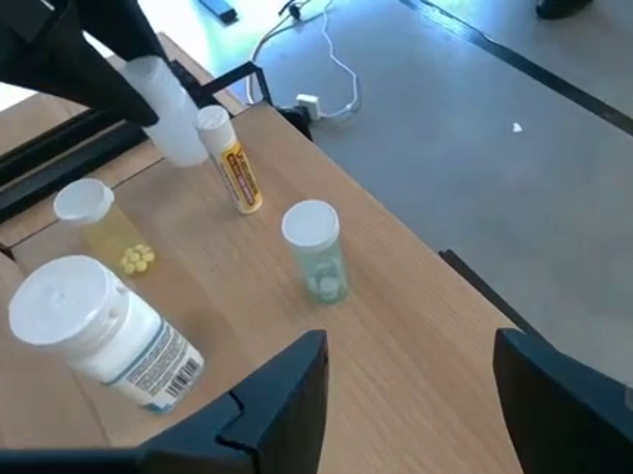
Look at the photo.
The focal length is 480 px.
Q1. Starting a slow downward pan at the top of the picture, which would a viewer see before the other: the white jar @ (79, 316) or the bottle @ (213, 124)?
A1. the bottle

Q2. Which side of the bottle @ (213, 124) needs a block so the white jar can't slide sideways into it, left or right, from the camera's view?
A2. left

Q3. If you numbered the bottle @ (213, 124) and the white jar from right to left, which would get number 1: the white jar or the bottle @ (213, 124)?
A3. the bottle

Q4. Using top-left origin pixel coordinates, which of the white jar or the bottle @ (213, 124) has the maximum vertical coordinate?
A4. the white jar

